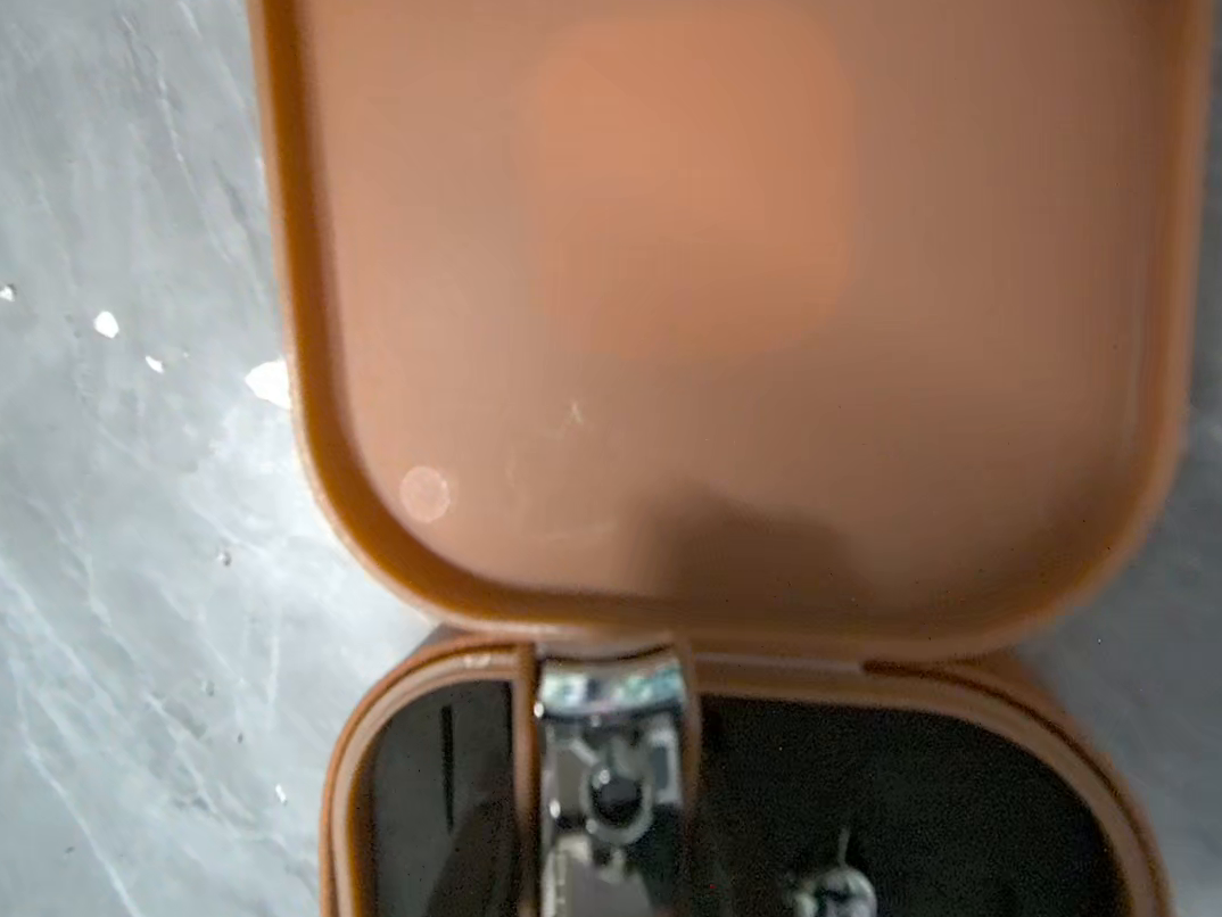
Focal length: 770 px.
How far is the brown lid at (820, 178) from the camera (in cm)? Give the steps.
Real span ≈ 12.2 cm
Opposite edges: (272, 178), (1199, 178)
Span in the image = 1199 − 272 = 927 px
Distance from the camera = focal length × real span ÷ span in the image = 770 × 12.2 ÷ 927 = 10.1 cm
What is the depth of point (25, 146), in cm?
13.5
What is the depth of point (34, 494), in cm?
14.1
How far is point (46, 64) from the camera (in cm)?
13.2
